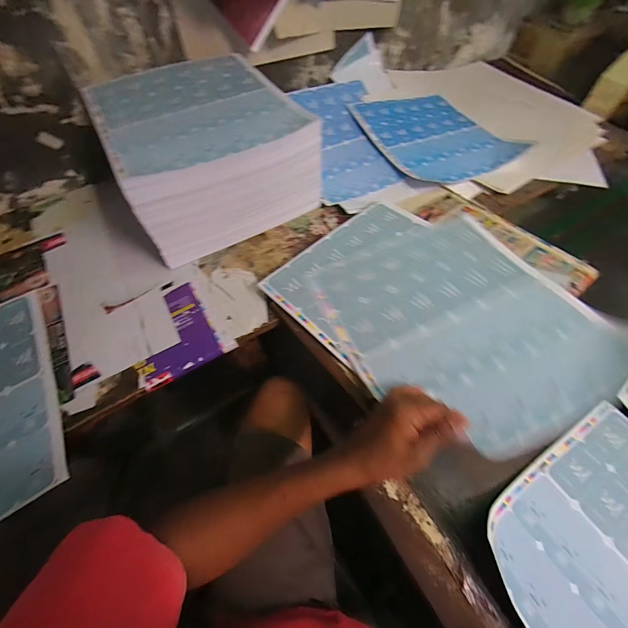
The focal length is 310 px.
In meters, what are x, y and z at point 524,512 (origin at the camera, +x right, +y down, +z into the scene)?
(0.319, 0.300, 0.473)

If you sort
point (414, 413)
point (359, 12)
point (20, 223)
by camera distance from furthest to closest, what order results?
point (359, 12), point (20, 223), point (414, 413)

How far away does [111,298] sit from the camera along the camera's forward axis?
0.603 metres

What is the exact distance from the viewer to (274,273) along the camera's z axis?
596mm

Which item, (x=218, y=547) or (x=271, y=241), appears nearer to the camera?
(x=218, y=547)

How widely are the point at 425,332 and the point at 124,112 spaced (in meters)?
0.702

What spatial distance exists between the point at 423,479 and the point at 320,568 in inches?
8.20

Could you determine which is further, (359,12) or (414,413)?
(359,12)

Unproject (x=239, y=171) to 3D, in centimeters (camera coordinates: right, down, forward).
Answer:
(-13.3, -25.5, 55.6)

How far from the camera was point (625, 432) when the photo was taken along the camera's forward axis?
0.542m

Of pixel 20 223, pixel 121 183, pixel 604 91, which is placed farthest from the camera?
pixel 604 91

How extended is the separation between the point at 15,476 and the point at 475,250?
813mm

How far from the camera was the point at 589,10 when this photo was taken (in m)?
1.099

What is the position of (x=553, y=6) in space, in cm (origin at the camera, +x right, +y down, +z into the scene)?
(86.5, -111.1, 112.4)

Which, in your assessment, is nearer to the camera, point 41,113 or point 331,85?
point 41,113

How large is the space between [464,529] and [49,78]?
1.117 metres

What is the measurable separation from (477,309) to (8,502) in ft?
2.431

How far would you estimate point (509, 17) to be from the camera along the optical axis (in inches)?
45.06

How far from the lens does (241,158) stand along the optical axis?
54.1cm

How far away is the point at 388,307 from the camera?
1.741 feet

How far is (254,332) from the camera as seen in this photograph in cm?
55.5

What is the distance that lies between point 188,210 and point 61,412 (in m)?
0.389

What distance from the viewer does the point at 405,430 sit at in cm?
32.4
